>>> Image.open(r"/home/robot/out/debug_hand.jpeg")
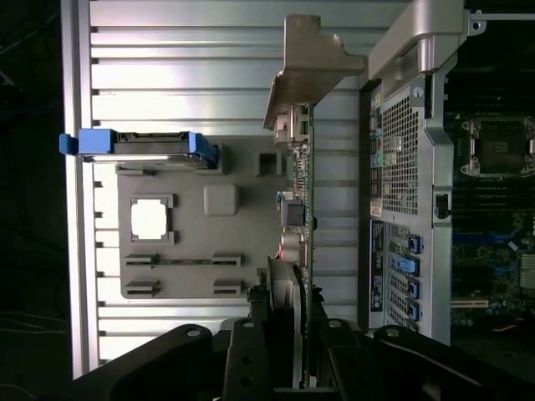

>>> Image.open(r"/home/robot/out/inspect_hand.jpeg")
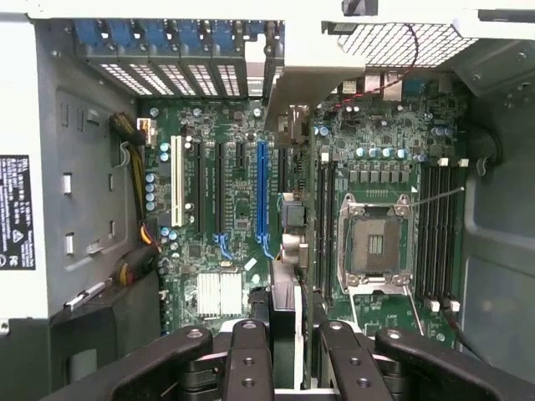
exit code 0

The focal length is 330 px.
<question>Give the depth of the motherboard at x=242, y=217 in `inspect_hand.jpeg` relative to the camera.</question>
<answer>13 in</answer>
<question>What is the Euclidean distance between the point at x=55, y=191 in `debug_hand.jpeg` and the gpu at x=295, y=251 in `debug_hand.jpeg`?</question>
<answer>55 in</answer>
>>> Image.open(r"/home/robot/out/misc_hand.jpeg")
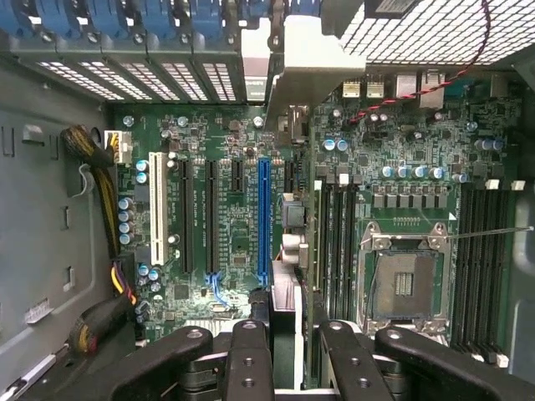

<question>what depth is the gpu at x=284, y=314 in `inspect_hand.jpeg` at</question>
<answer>5 in</answer>
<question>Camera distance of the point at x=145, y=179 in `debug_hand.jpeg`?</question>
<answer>17 in</answer>
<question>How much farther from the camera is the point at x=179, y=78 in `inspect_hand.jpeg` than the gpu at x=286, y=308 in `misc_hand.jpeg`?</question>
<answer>5 in</answer>
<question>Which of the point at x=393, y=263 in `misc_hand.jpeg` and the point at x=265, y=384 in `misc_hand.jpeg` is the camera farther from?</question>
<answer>the point at x=393, y=263 in `misc_hand.jpeg`</answer>
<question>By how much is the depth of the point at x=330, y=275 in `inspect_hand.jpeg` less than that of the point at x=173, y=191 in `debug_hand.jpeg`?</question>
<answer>4 in</answer>
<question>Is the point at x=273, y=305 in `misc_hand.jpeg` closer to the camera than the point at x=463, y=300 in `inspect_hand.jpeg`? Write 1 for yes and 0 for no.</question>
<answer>1</answer>
